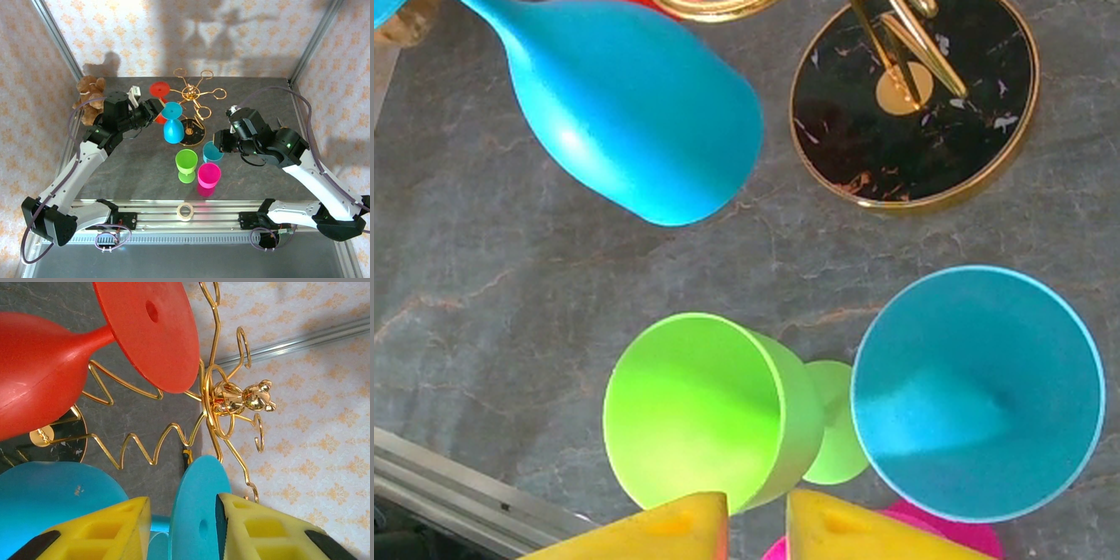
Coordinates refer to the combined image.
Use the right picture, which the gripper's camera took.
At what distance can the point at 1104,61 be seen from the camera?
377 mm

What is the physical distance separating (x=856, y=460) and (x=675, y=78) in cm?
24.9

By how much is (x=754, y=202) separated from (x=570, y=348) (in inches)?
7.21

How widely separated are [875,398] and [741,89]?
0.144 metres

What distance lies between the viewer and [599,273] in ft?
1.669

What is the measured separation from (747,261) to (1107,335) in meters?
0.224

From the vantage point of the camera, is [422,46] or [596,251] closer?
[596,251]

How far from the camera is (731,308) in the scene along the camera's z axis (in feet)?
1.485

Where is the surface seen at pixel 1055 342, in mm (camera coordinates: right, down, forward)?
(116, 23, 245)

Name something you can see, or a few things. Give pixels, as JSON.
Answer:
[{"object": "green glass", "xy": [702, 412]}, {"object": "teal glass", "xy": [976, 391]}]

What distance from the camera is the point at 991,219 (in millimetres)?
388

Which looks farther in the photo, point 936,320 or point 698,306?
point 698,306

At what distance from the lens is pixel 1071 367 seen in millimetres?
238

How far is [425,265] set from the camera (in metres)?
0.599

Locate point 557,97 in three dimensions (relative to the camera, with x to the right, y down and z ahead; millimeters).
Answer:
(-68, -65, 236)

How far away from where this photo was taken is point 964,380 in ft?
1.011

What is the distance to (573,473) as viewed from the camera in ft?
1.584

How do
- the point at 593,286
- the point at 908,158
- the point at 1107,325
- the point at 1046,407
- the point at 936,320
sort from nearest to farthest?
1. the point at 936,320
2. the point at 1046,407
3. the point at 1107,325
4. the point at 908,158
5. the point at 593,286
